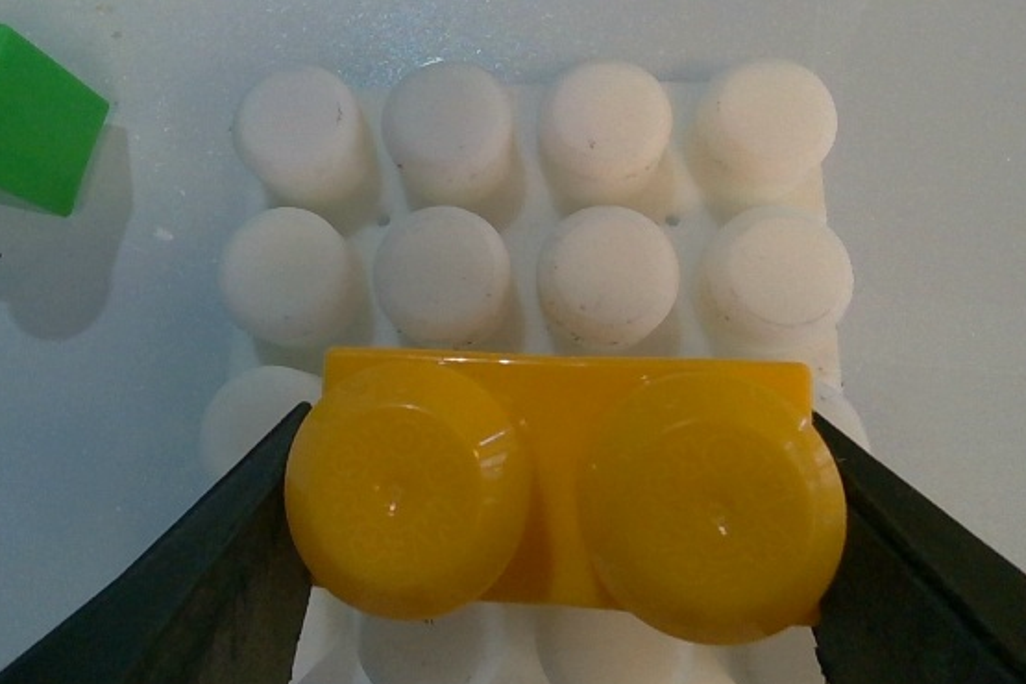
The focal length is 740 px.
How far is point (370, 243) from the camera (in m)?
0.154
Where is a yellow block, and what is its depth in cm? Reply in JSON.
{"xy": [668, 490], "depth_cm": 7.1}
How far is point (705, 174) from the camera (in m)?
0.150
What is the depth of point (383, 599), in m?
0.073
